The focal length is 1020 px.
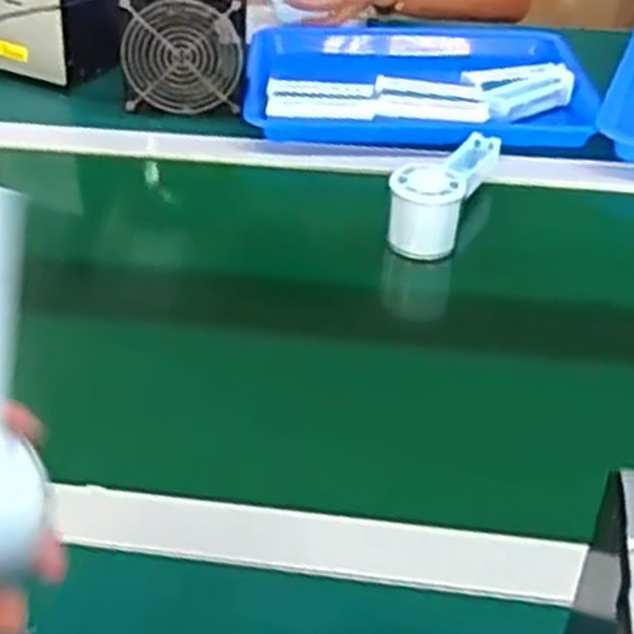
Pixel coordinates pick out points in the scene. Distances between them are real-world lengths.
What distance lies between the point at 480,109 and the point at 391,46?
0.819 ft

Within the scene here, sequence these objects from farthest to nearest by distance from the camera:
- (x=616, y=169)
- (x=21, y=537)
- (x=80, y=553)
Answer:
(x=616, y=169) → (x=80, y=553) → (x=21, y=537)

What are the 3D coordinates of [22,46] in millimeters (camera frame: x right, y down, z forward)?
(-301, -277, 1015)

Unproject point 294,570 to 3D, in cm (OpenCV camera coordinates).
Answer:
(-1.3, 13.8, 57.0)

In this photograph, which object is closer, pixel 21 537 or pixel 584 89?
pixel 21 537

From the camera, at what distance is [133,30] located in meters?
0.94

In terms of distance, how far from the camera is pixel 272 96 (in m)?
0.97

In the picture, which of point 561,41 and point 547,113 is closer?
point 547,113

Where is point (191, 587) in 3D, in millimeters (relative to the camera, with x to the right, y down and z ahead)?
(-68, 146, 559)

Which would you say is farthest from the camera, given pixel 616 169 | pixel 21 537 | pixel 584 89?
pixel 584 89

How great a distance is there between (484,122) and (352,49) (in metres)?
0.28

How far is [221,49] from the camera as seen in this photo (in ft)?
3.17

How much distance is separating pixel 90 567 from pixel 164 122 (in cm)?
56.3

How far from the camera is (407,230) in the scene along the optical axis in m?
0.81

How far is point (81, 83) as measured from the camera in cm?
103.2

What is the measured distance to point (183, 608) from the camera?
55.5cm

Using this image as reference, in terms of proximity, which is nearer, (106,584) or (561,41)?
(106,584)

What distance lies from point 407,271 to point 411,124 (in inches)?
7.53

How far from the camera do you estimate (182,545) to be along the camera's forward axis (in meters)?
0.56

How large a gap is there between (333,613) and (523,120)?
22.22 inches

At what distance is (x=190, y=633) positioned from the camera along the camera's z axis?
1.815 ft

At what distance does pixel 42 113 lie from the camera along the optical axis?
97.4cm

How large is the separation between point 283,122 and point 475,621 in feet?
1.74
